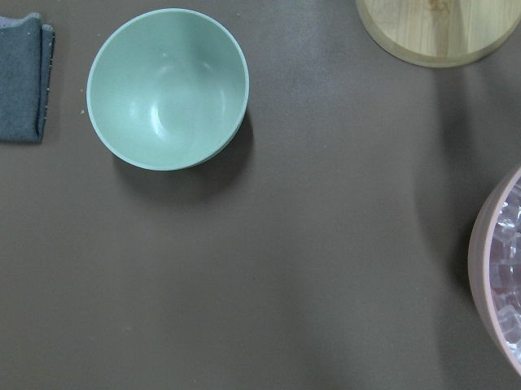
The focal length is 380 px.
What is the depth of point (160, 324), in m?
0.341
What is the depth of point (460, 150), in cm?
32.8
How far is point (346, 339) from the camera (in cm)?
32.4
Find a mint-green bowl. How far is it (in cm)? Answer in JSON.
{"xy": [168, 83], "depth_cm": 35.3}
